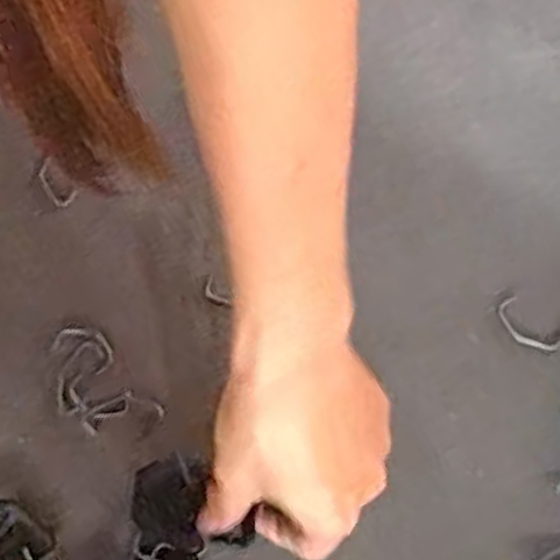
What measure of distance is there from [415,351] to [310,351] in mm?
129

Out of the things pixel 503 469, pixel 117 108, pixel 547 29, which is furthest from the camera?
pixel 547 29

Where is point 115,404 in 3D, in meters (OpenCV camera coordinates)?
(-0.080, 0.061, 0.430)

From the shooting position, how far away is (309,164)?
292 millimetres

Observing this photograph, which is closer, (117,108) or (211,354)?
(117,108)

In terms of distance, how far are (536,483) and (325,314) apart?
169mm

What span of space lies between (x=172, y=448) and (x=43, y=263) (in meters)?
0.117

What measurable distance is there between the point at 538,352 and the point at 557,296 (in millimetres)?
30

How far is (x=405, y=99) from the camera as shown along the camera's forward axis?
0.454 metres

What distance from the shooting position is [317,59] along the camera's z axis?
287 mm

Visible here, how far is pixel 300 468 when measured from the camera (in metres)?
0.336

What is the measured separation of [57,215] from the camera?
1.493 ft

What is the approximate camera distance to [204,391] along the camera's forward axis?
0.428 meters

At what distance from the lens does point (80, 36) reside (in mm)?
356

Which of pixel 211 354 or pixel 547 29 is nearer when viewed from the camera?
pixel 211 354

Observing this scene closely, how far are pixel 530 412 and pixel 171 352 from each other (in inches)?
7.11

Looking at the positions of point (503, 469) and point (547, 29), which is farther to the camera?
point (547, 29)

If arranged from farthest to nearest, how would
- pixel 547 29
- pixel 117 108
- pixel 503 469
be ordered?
pixel 547 29
pixel 503 469
pixel 117 108

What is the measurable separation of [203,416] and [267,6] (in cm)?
21.5

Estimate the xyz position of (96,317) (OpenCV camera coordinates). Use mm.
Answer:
(-92, 19, 441)

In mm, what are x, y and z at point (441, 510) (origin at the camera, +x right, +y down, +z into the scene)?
(78, 111, 416)

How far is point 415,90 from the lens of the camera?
455 mm

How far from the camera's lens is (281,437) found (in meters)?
0.330
